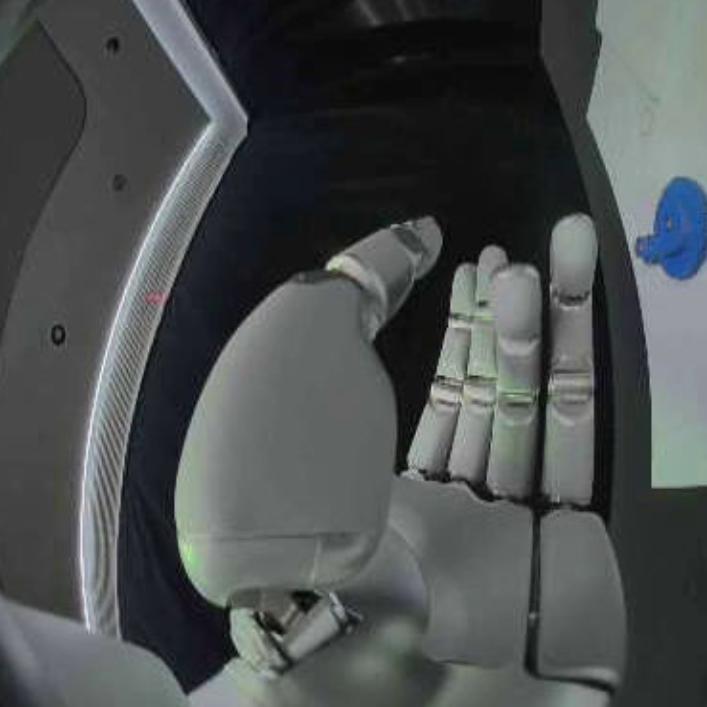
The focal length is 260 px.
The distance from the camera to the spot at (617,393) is 189mm.
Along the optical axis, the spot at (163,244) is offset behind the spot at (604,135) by 941mm.
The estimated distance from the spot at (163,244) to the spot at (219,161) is 474mm.
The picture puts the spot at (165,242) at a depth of 1114mm.
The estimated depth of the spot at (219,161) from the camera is 1217mm.
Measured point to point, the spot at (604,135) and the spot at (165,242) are 1605mm apart.
